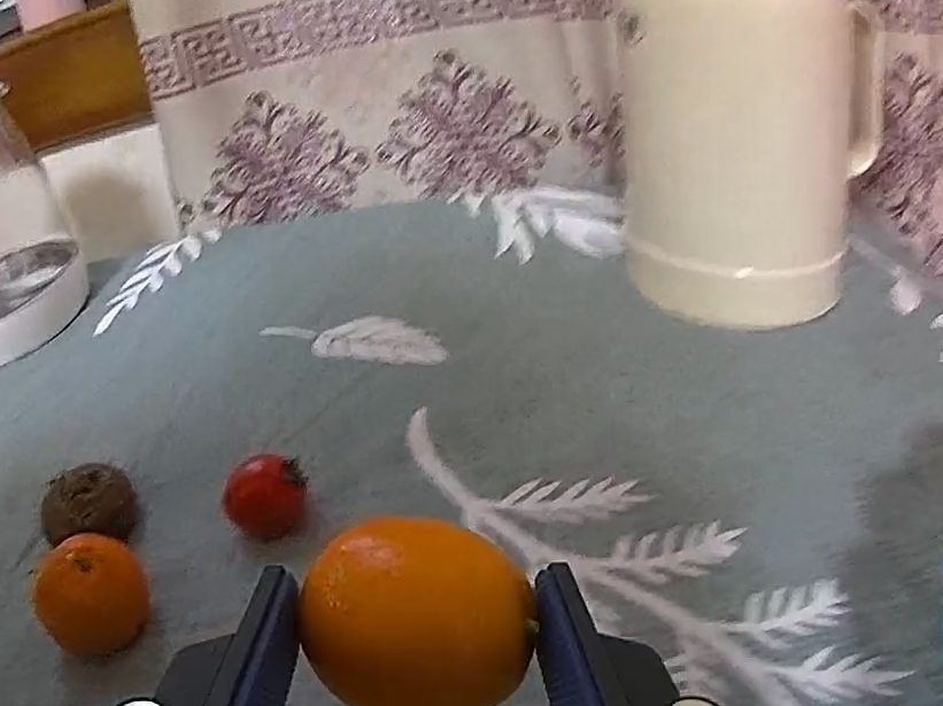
1. how wide is the small red fruit at 265,493, more than 0.7 inches? Answer yes or no.
Yes.
2. Identify the one closer to the camera: the larger orange fruit at 412,606 or the small red fruit at 265,493.
larger orange fruit
